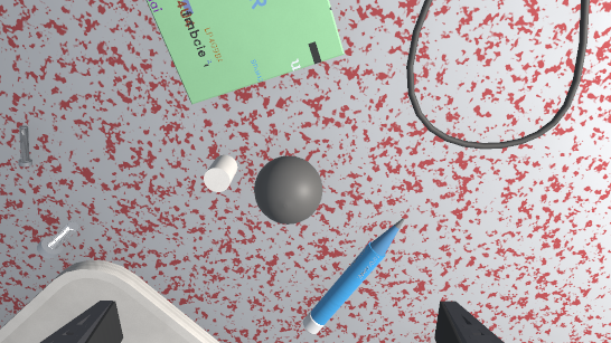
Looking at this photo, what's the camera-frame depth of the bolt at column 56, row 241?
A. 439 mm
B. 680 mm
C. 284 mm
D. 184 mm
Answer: C. 284 mm
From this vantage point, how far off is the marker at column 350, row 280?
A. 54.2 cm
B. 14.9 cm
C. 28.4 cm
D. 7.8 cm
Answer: C. 28.4 cm
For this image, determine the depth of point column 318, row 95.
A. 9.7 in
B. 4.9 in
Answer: A. 9.7 in
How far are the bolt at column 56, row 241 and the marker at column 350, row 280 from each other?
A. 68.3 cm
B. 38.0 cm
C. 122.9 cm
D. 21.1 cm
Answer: D. 21.1 cm
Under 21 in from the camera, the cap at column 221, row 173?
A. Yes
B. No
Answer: A. Yes
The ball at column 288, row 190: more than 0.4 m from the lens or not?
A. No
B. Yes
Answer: A. No
